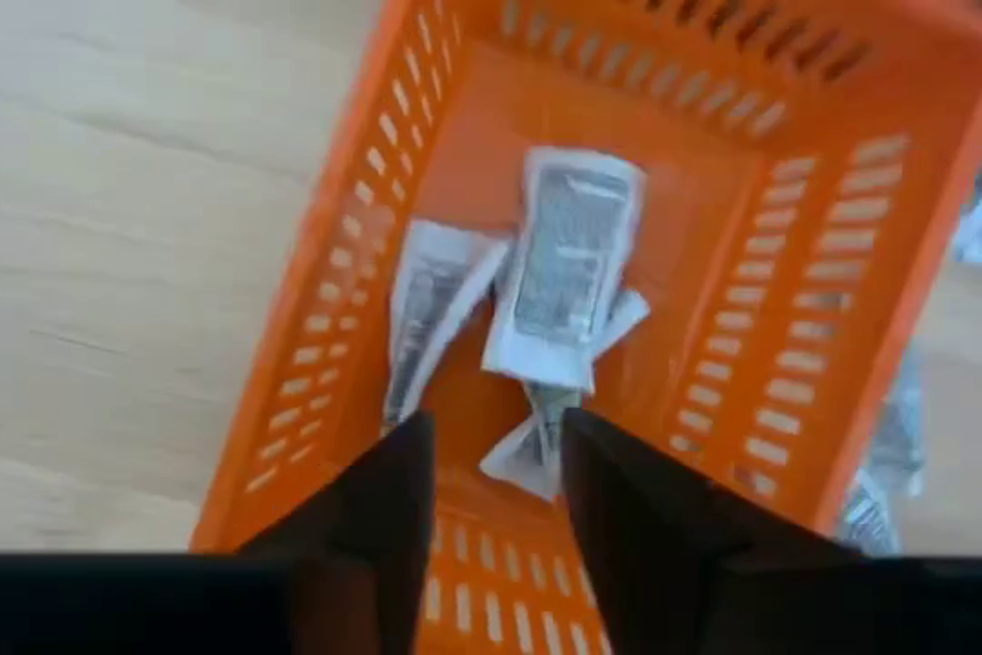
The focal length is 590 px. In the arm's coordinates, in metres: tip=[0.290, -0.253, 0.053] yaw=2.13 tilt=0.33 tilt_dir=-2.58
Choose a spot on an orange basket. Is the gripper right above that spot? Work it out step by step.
Orange basket: pixel (797, 111)
Spot straight below the gripper: (477, 395)
Offset right in the image ≈ 0.075 m
Offset up in the image ≈ 0.070 m
Image right, in the arm's axes = (cos(yaw), sin(yaw)) = (cos(2.13), sin(2.13)) = (-0.531, 0.848)
Image up, in the arm's axes = (-sin(yaw), cos(yaw)) = (-0.848, -0.531)
Move = offset right * image right + offset up * image up = 0.075 * (-0.531, 0.848) + 0.070 * (-0.848, -0.531) = (-0.099, 0.026) m
New position = tip + move = (0.290, -0.253) + (-0.099, 0.026) = (0.191, -0.227) m
Distance to move = sqrt((-0.099)^2 + 0.026^2) = 0.102 m
Lined up (within 0.02 m)? 0.102 >= 0.02, so no
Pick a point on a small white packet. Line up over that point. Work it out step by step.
Small white packet: pixel (584, 184)
Spot straight below the gripper: (477, 395)
Offset right in the image ≈ 0.027 m
Offset up in the image ≈ 0.054 m
Image right, in the arm's axes = (cos(yaw), sin(yaw)) = (cos(2.13), sin(2.13)) = (-0.531, 0.848)
Image up, in the arm's axes = (-sin(yaw), cos(yaw)) = (-0.848, -0.531)
Move = offset right * image right + offset up * image up = 0.027 * (-0.531, 0.848) + 0.054 * (-0.848, -0.531) = (-0.060, -0.006) m
New position = tip + move = (0.290, -0.253) + (-0.060, -0.006) = (0.230, -0.259) m
Distance to move = sqrt((-0.060)^2 + (-0.006)^2) = 0.060 m
Lined up before moving (within 0.02 m)? 0.060 >= 0.02, so no
